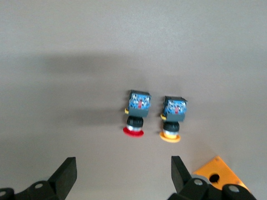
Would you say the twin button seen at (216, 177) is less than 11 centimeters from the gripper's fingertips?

No

